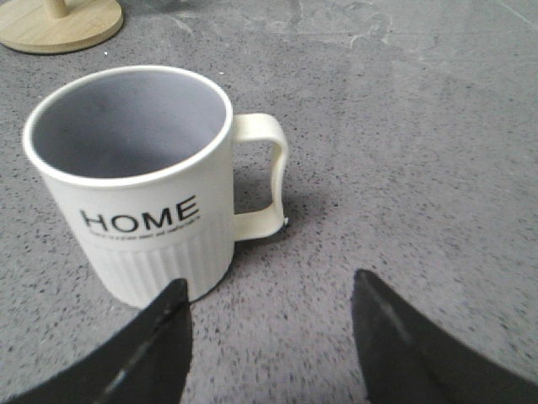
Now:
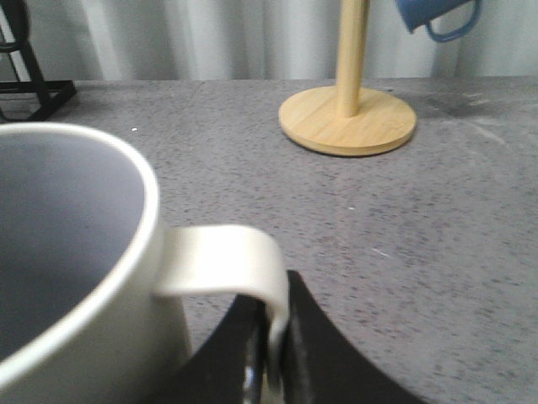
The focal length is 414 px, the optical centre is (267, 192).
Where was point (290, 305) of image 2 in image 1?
on the gripper
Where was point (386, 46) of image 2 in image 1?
out of view
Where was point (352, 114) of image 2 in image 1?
[60, 14]
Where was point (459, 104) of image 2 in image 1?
[173, 1]
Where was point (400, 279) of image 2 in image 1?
hidden
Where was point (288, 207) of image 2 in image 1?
out of view
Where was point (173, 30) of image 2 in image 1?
out of view
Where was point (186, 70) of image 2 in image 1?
out of view
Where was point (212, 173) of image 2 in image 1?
out of view
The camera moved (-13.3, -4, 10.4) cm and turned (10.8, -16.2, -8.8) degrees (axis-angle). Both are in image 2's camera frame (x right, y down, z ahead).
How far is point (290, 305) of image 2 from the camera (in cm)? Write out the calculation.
Match in image 1: it moves with the camera, so can't triangulate
Depth: about 9.2 cm
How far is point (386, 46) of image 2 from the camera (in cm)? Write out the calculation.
Match in image 1: out of view, so can't triangulate
Depth: about 49.9 cm
